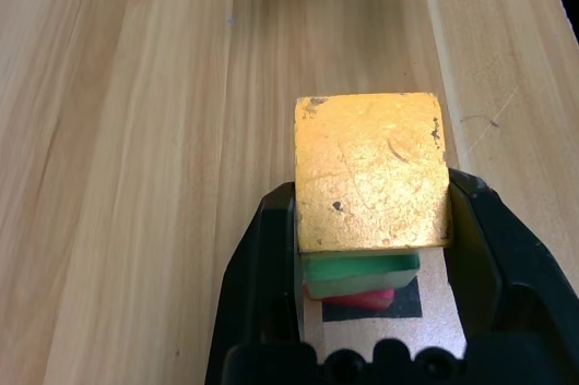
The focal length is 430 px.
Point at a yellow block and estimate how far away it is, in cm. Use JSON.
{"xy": [371, 171], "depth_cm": 12.1}
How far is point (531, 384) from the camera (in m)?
0.057
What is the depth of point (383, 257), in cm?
12.8
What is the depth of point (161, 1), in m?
0.302
